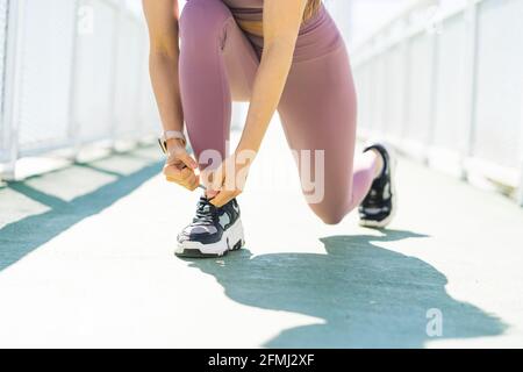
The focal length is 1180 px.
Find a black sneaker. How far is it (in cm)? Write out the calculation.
Position in the image: (380, 194)
Opposite edges: (374, 227), (386, 147)
Size in pixels = √((386 - 374)² + (227 - 147)²) = 81 px
Actual size ≈ 24.0 cm
Distance from the camera = focal length · actual size / size in pixels = 1180 · 24.0 / 81 = 349.6 cm
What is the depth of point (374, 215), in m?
3.469
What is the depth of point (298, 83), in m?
3.080
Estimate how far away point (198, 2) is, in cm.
288.6
